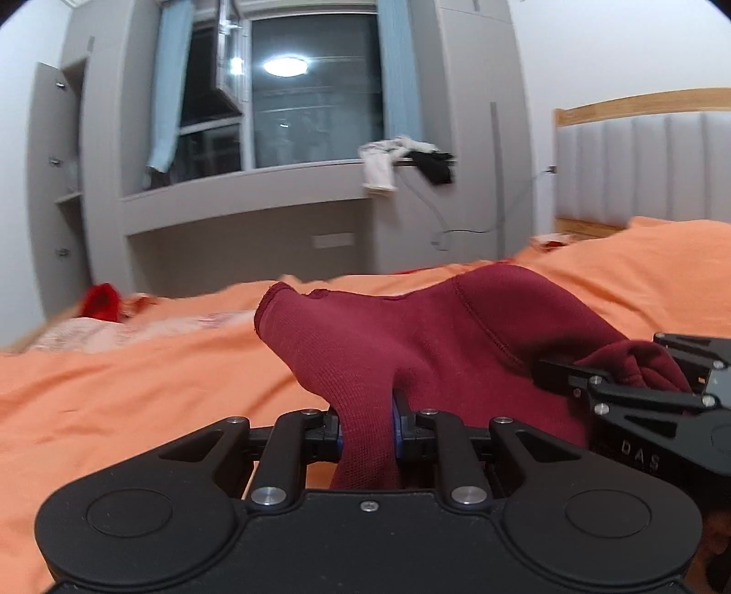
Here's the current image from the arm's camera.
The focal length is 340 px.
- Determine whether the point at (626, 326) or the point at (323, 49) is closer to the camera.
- the point at (626, 326)
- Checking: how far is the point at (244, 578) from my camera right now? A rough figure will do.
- 4 cm
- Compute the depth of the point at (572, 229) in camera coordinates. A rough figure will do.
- 131 cm
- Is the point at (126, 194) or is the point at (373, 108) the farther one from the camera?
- the point at (373, 108)
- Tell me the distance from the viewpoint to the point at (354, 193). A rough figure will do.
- 171 cm
